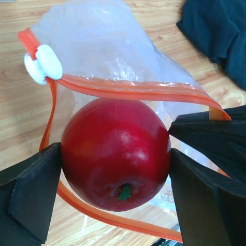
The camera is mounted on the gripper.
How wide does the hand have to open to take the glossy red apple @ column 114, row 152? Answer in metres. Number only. 0.069
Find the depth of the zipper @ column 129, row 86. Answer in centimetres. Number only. 12.5
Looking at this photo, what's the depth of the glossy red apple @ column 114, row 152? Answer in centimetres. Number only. 11.0
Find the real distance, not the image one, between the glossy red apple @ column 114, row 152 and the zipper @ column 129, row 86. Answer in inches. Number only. 1.7
